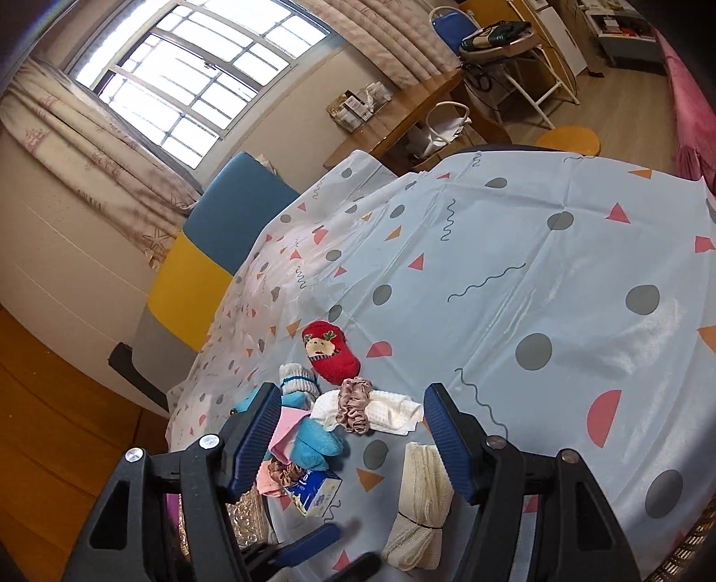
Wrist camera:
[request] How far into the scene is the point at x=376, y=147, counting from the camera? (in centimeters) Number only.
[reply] 66.1
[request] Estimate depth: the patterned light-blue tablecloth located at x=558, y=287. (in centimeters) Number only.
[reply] 18.1
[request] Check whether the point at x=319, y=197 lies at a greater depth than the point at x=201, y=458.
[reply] yep
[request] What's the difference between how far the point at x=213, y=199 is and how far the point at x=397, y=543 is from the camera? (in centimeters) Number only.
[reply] 72.0
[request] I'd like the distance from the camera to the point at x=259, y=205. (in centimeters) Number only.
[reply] 89.0
